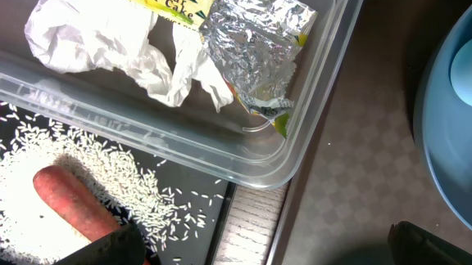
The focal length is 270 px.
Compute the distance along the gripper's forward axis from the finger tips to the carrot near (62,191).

Approximately 10.3 centimetres.

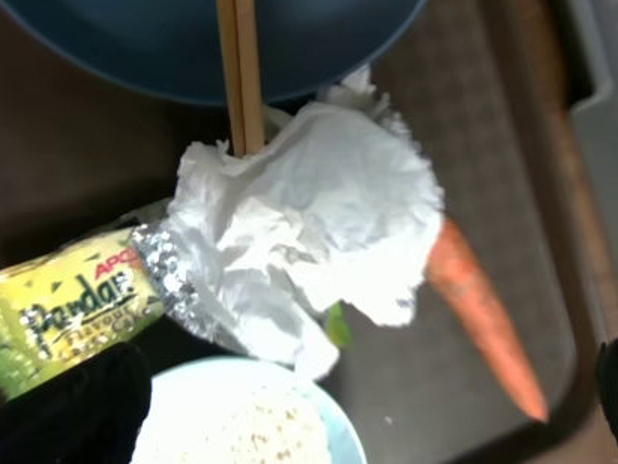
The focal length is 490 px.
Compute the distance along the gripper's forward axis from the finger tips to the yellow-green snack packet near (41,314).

Approximately 8.0 centimetres.

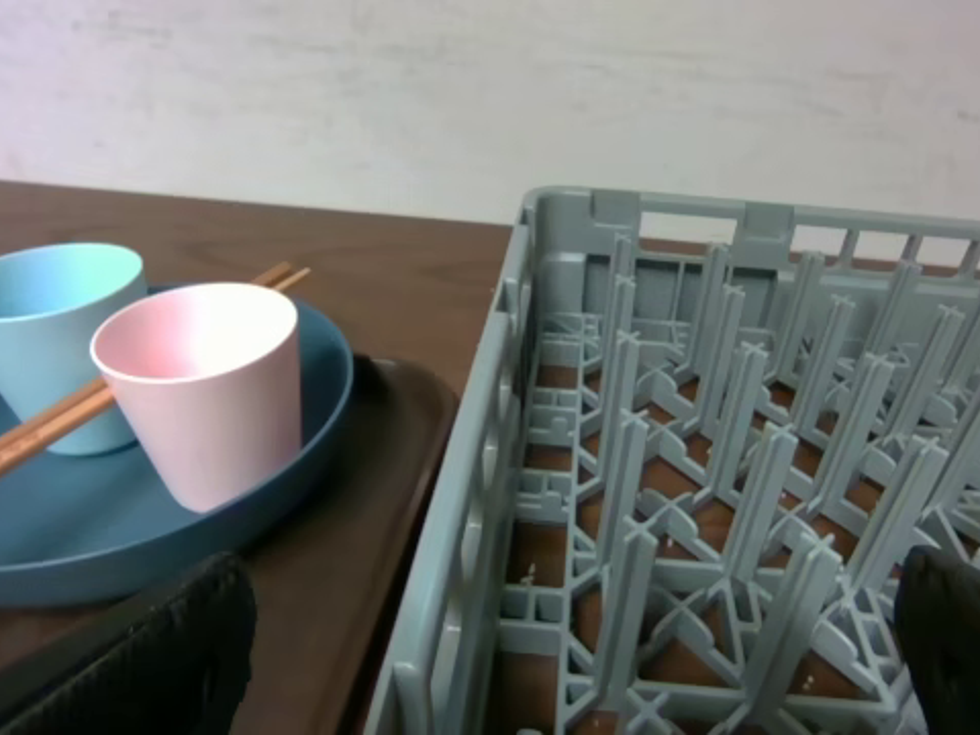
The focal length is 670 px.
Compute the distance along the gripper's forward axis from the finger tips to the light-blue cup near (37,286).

Approximately 22.4 centimetres.

